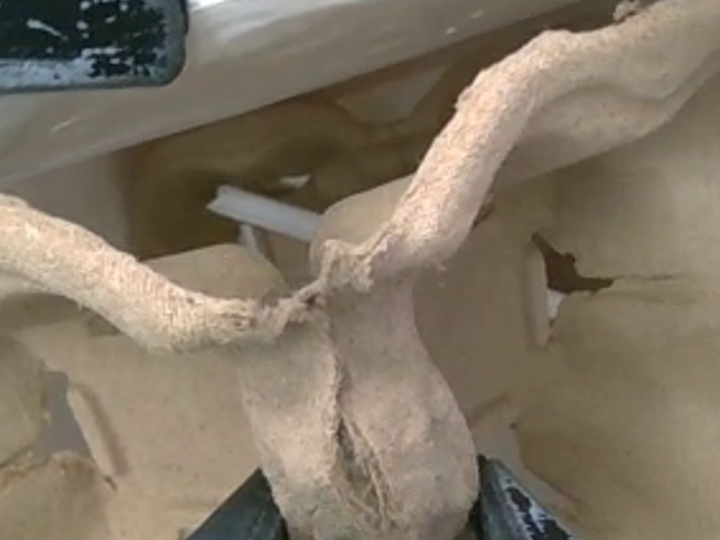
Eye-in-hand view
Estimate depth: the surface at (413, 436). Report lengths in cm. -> 11.7 cm
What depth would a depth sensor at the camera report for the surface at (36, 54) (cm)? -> 12.4 cm
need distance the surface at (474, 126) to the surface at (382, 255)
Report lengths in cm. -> 1.7 cm
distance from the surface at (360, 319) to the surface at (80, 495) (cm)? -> 7.5 cm
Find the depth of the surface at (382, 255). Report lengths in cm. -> 10.8 cm
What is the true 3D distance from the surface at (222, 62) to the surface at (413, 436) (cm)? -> 5.5 cm
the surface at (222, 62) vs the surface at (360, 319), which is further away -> The surface at (222, 62)
